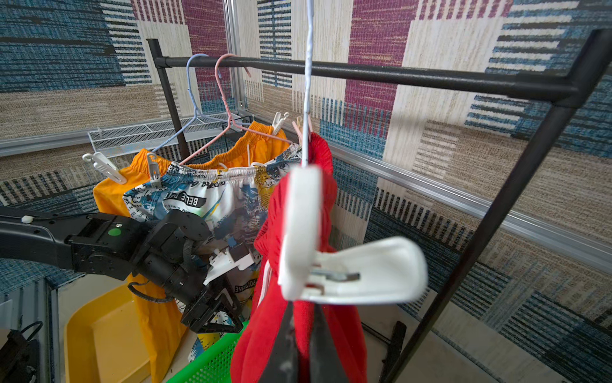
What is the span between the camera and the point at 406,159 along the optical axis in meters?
0.509

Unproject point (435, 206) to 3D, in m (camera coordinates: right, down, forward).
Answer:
(0.310, 0.037, 0.502)

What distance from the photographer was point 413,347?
369 mm

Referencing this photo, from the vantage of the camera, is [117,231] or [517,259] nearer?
[117,231]

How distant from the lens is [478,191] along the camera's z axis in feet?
1.405

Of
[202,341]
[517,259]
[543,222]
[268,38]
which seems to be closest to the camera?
[543,222]

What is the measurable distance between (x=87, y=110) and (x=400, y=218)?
910 mm

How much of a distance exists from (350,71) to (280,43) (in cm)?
50.8

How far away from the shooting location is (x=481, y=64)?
1.172 ft

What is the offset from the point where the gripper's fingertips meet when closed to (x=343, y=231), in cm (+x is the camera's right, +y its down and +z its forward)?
(14.3, 8.7, 65.6)

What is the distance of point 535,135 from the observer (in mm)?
190

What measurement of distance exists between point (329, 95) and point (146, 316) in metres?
0.639

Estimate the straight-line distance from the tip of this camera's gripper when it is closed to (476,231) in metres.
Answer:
0.250

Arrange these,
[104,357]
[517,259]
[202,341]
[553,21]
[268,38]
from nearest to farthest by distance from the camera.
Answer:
[553,21], [517,259], [202,341], [104,357], [268,38]

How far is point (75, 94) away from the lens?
573 millimetres

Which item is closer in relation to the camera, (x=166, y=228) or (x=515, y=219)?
(x=166, y=228)

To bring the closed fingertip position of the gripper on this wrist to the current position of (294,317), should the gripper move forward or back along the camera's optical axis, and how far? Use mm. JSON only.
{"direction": "back", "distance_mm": 20}

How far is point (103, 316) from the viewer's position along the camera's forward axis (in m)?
0.580

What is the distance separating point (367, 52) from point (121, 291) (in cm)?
86.0

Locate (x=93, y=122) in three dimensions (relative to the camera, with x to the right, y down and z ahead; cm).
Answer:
(-60.2, -17.9, 61.7)

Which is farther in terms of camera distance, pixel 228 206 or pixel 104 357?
pixel 104 357

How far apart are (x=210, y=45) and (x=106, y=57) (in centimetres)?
30.7

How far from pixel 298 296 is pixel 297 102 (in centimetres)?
68.4

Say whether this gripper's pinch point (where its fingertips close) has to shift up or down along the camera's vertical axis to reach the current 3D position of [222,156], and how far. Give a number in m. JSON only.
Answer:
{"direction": "up", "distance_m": 0.115}

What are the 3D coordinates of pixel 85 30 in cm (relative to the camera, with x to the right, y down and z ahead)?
(-55.1, -37.5, 54.3)

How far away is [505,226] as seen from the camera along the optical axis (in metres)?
0.385

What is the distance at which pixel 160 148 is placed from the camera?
29.92 inches
